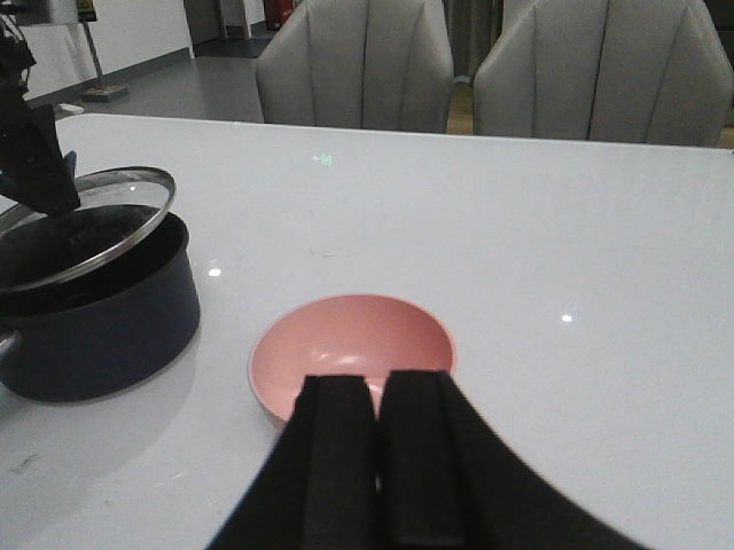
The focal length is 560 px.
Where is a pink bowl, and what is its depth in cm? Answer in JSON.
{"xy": [368, 335], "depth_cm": 42.3}
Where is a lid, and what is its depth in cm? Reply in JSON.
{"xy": [126, 201], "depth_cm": 44.6}
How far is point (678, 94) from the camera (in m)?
1.067
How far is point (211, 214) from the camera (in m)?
0.690
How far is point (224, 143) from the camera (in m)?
0.915
